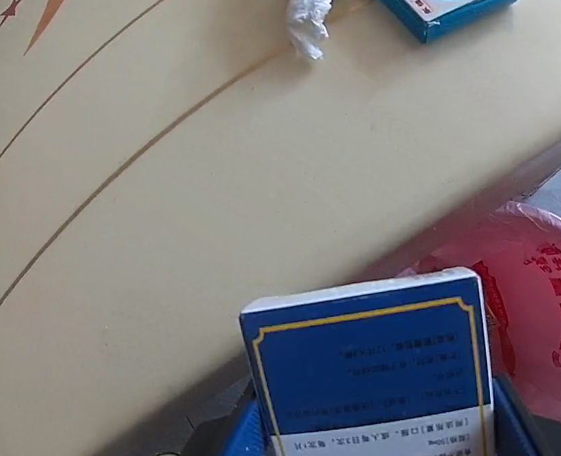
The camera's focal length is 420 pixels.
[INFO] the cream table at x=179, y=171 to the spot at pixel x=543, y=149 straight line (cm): 17.5
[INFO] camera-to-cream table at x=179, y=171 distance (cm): 20.7
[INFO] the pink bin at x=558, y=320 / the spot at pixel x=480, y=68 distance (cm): 36.5
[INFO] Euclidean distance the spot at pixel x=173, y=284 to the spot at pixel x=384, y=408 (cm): 13.0
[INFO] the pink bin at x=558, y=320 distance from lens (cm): 39.5
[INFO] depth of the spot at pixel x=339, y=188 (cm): 18.2
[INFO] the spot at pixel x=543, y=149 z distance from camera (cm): 16.1
